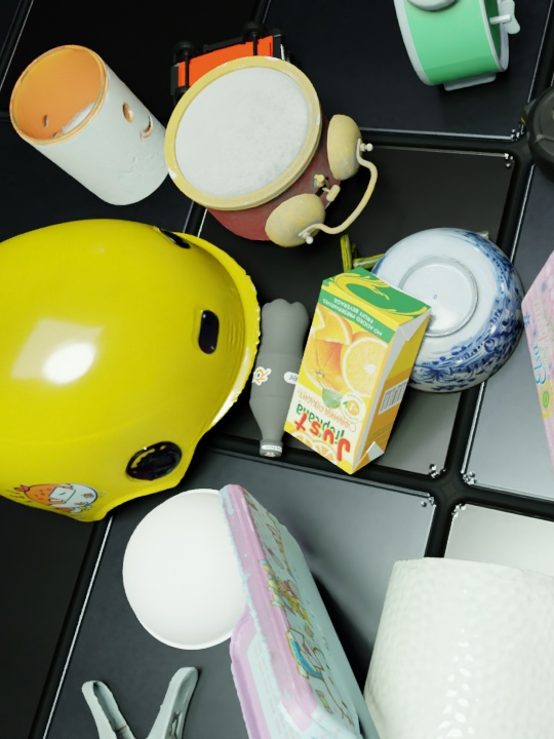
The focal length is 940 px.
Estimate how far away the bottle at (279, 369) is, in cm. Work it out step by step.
Edge pixels: (286, 300), (264, 456)
True span parallel to the image plane ~ 11.1 cm
Span in the image = sqrt((286 - 264)**2 + (456 - 300)**2) = 158 px
Distance from the camera = focal length * true span / span in the image = 940 * 11.1 / 158 = 66.0 cm
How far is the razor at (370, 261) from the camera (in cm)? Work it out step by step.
Edge pixels: (340, 243), (490, 239)
True span parallel to the image plane ~ 10.6 cm
Span in the image = sqrt((490 - 340)**2 + (243 - 239)**2) = 150 px
Distance from the camera = focal length * true span / span in the image = 940 * 10.6 / 150 = 66.4 cm
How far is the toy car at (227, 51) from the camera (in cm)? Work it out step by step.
Edge pixels: (170, 81), (283, 36)
True span parallel to the image plane ~ 9.7 cm
Span in the image = sqrt((283 - 170)**2 + (81 - 36)**2) = 122 px
Distance from the camera = focal length * true span / span in the image = 940 * 9.7 / 122 = 74.7 cm
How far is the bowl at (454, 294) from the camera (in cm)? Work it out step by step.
Edge pixels: (448, 227), (448, 392)
True span parallel to the image plane ~ 10.9 cm
Span in the image = 392 - 227 = 165 px
Distance from the camera = focal length * true span / span in the image = 940 * 10.9 / 165 = 62.1 cm
